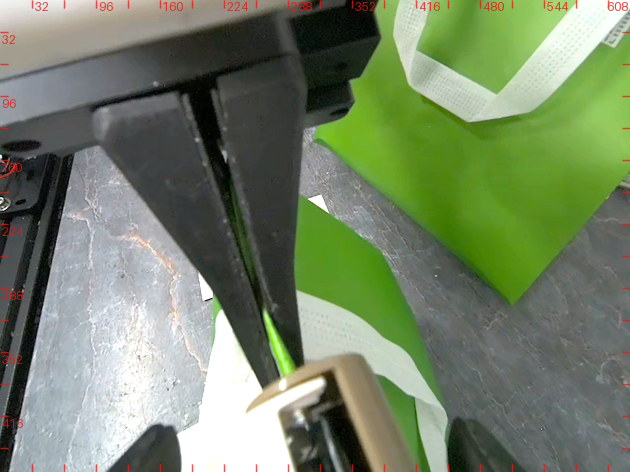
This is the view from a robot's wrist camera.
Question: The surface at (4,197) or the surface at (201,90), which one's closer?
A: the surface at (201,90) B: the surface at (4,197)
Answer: A

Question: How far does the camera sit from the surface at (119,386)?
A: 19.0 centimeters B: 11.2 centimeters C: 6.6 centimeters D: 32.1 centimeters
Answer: D

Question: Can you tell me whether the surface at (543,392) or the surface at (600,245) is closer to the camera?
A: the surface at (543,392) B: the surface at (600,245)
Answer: A

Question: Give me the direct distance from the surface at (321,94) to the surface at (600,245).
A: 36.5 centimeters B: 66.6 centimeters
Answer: A

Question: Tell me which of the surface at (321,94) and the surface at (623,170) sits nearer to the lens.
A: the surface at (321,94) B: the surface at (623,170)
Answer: A

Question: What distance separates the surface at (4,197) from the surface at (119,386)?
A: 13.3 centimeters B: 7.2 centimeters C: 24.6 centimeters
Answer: C

